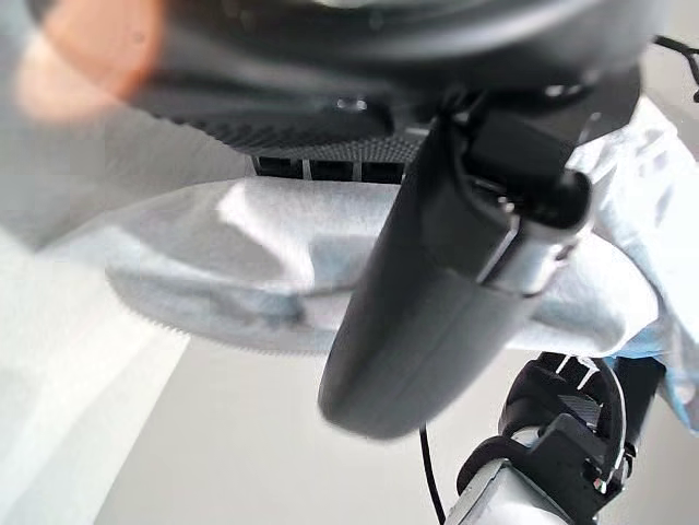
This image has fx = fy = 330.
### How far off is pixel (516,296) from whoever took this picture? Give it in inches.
Around 2.6 inches.

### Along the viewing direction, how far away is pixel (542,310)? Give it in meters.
Around 0.131 meters.

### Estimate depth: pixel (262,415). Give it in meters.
Around 0.561 meters.

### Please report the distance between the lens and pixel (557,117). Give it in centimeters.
Around 5.2 centimeters.

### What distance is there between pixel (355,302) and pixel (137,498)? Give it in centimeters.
Around 62.2 centimeters.

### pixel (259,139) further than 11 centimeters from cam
No.

